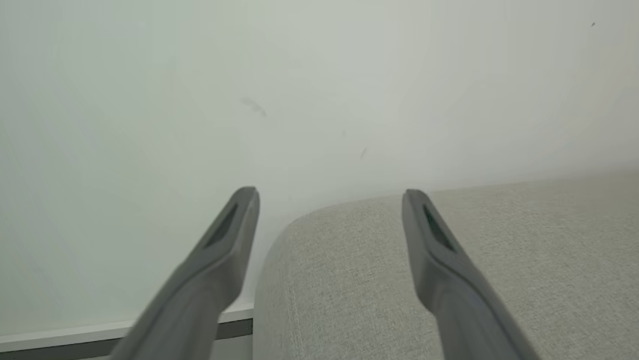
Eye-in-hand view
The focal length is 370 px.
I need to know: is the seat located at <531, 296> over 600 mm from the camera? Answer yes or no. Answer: No
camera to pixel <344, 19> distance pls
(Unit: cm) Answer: 48.0 cm
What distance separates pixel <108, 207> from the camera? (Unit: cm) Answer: 53.7 cm
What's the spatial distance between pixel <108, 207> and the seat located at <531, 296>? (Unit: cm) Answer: 54.2 cm
